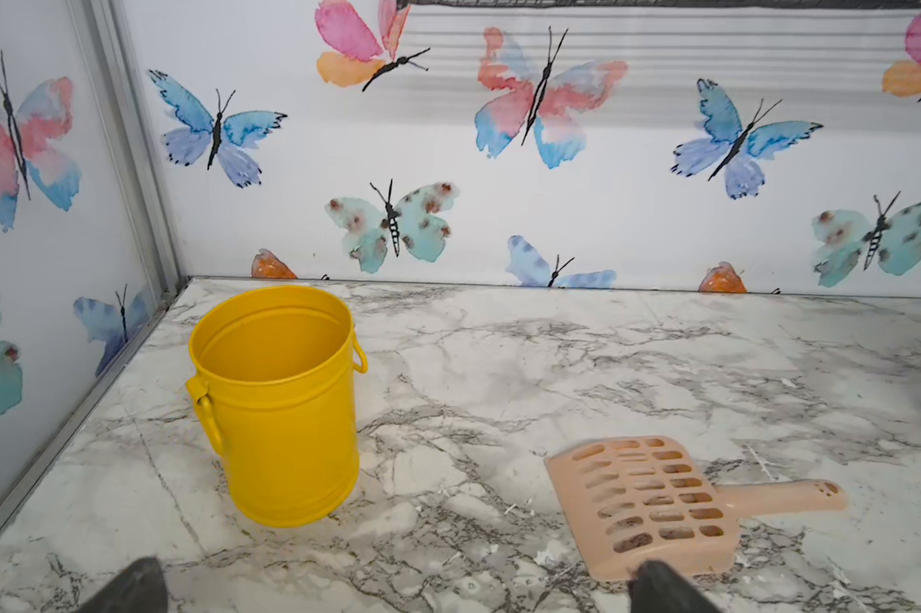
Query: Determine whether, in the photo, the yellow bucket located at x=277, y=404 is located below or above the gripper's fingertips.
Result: above
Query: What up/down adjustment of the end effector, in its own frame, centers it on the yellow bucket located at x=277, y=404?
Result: down: 70 millimetres
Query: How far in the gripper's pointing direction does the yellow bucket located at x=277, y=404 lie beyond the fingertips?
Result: 143 millimetres
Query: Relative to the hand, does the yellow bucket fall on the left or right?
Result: left
